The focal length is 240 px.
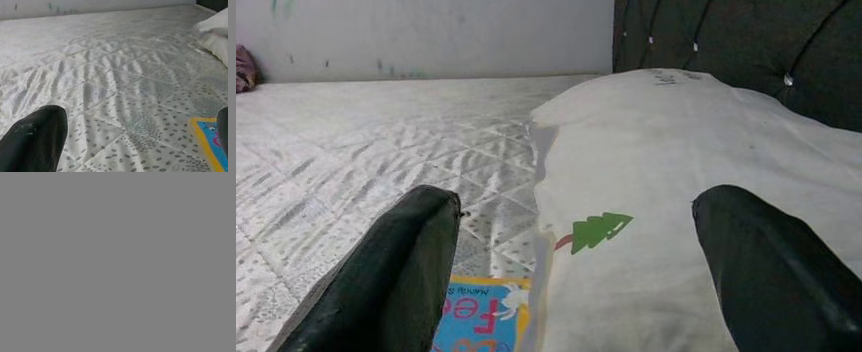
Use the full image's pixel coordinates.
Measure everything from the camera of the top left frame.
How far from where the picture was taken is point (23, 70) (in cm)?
67.5

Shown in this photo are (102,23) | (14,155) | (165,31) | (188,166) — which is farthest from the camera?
(102,23)

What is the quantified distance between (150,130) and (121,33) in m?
0.628

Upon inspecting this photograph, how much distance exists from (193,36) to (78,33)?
0.449m

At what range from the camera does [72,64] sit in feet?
2.253

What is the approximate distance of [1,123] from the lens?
443 mm

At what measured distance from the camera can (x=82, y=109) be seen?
1.530 feet

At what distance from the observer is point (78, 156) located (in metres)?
0.346

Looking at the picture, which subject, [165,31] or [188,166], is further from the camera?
[165,31]

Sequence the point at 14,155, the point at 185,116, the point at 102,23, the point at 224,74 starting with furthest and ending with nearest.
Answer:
the point at 102,23 > the point at 224,74 > the point at 185,116 > the point at 14,155

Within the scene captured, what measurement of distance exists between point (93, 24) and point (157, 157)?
0.894 meters

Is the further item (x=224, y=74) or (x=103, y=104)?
(x=224, y=74)

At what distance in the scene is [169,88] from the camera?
51.5cm

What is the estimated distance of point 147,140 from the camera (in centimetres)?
36.5

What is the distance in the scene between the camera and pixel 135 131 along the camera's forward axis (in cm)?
38.7

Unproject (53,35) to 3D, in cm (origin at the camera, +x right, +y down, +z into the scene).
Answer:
(-24.0, -20.2, 99.2)

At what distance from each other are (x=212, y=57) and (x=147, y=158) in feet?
1.450

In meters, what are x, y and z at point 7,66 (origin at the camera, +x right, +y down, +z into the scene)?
(-0.307, -0.055, 0.714)

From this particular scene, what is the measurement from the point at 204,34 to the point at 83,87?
370 mm

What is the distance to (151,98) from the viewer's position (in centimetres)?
48.2

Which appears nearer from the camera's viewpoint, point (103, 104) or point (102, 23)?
point (103, 104)

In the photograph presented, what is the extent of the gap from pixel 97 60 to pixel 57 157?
620 millimetres

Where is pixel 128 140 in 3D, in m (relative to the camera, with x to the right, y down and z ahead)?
(0.023, 0.085, 0.369)
